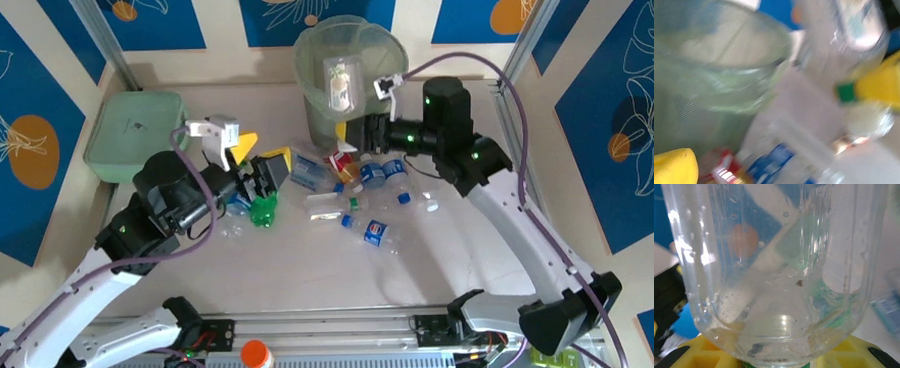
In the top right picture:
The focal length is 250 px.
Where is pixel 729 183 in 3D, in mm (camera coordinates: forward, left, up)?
(437, 76, -150)

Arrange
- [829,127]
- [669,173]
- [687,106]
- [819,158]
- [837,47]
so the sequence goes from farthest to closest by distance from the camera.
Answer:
[829,127]
[819,158]
[687,106]
[837,47]
[669,173]

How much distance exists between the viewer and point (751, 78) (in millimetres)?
360

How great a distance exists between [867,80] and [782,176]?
0.398 m

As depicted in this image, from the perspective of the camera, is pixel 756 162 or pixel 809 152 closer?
pixel 756 162

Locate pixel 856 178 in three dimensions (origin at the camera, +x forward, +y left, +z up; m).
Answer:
(0.627, -0.198, -0.215)

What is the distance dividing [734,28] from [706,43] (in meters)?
0.071

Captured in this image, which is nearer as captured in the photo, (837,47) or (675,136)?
(837,47)

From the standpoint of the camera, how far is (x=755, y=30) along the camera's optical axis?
537 millimetres

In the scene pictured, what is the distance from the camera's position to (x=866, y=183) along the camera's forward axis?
2.045 ft

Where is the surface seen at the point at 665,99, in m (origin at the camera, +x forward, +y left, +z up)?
(0.394, 0.167, -0.011)

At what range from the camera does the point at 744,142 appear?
61.5cm

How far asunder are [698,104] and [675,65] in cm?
7.5

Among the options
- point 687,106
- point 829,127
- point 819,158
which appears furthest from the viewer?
point 829,127

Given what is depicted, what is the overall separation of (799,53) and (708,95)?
69.5 centimetres

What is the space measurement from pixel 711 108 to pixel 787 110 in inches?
15.57

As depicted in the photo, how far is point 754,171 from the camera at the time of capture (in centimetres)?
50.2

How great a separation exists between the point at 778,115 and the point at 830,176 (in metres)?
0.230

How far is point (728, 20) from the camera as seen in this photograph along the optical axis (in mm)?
548

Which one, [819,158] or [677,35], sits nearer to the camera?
[677,35]

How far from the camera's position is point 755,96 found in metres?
0.383

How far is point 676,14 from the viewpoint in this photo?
0.496 metres

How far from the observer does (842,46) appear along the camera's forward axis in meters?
0.186
